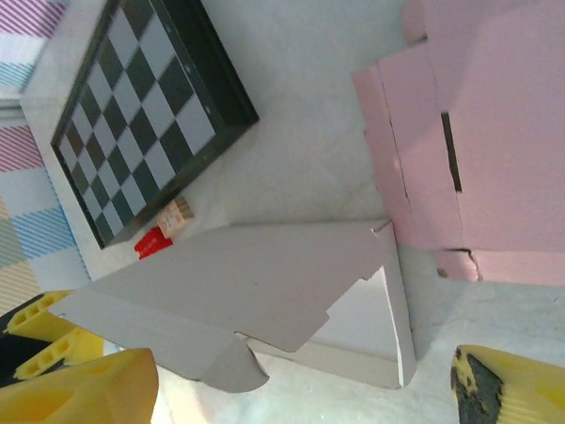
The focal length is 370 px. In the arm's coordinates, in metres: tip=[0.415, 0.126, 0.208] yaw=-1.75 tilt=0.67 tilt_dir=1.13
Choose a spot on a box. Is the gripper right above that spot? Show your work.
Box: at (263, 282)
Spot straight below the gripper: (480, 211)
Gap right in the image: about -0.098 m
Gap up in the image: about -0.038 m
Image right, in the arm's axes = (cos(yaw), sin(yaw)) = (cos(-1.75), sin(-1.75)) = (-0.178, -0.984)
Image up, in the arm's axes = (-sin(yaw), cos(yaw)) = (0.984, -0.178)
Move = gap right * image right + gap up * image up = -0.098 * (-0.178, -0.984) + (-0.038) * (0.984, -0.178) = (-0.020, 0.103) m
Goal = tip + move = (0.415, 0.126) + (-0.020, 0.103) = (0.395, 0.229) m
Distance to move = sqrt((-0.020)^2 + 0.103^2) = 0.105 m
Lined up (within 0.02 m)? 0.105 >= 0.02, so no
